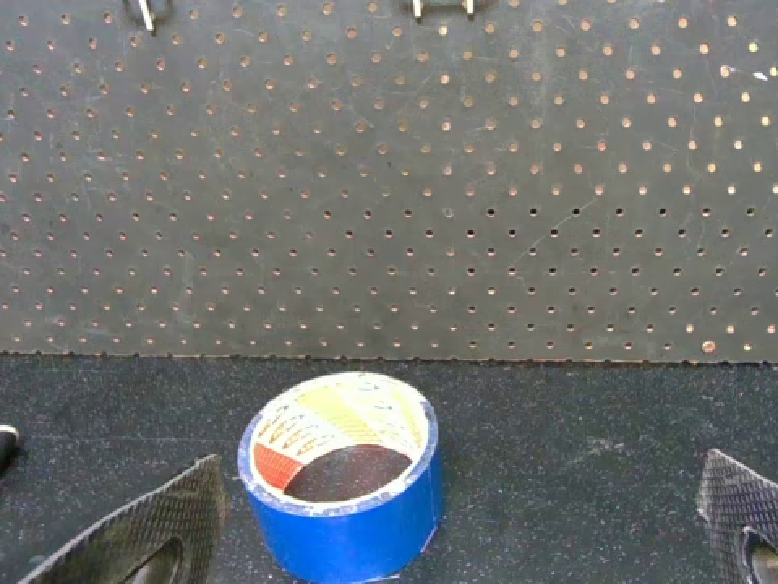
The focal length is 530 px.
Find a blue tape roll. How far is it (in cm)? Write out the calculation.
Pixel: (352, 541)
Edges: (247, 488), (439, 468)
Apparent size = √((439 - 247)² + (488 - 468)²) = 193 px
True size ≈ 8.1 cm
Distance from the camera = focal length · true size / apparent size = 530 · 8.1 / 193 = 22.2 cm
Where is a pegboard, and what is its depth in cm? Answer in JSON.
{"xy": [550, 179], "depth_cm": 31.8}
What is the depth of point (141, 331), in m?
0.38
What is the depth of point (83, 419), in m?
0.33
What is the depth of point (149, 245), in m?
0.36
